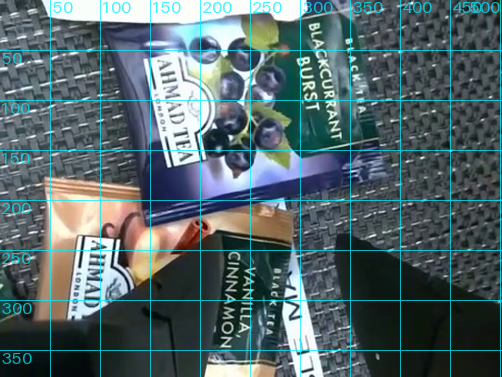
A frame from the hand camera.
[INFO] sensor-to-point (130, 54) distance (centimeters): 9.4
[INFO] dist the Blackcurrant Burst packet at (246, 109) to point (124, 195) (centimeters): 4.3
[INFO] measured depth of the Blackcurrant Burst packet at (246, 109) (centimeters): 9.8
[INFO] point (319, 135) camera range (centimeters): 10.0
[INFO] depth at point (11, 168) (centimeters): 9.8
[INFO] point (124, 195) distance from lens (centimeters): 9.8
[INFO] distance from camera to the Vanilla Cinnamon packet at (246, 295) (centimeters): 10.3
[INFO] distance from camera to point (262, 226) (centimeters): 10.2
